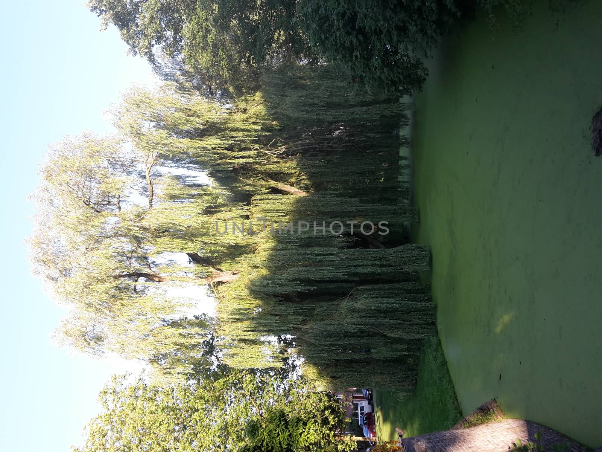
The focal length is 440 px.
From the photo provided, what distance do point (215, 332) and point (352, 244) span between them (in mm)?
4463

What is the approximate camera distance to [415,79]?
1056 cm

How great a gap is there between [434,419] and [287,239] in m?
6.00

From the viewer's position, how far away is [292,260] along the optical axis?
11.3 meters

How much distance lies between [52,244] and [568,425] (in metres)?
11.6

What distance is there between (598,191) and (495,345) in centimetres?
363

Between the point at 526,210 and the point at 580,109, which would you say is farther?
the point at 526,210

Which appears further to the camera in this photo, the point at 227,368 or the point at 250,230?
the point at 227,368

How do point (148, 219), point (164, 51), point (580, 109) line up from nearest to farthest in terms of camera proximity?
point (580, 109) → point (148, 219) → point (164, 51)

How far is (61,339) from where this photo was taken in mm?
11062

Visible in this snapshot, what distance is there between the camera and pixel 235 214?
39.5 ft

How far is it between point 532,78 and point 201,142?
7.82m

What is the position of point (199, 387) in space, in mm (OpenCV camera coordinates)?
(-3470, 5538, 15141)

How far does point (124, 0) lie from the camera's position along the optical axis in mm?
13656

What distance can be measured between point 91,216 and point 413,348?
909 centimetres

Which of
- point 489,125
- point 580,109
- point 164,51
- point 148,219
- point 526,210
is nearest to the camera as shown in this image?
point 580,109

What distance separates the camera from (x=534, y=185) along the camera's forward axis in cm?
657

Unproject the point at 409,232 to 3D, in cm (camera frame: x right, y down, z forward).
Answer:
(357, 22, 1455)

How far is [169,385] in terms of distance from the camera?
49.2 feet

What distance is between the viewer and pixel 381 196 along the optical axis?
533 inches

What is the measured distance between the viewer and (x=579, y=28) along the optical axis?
18.5 feet

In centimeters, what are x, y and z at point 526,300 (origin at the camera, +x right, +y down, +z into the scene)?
(343, 113, 670)
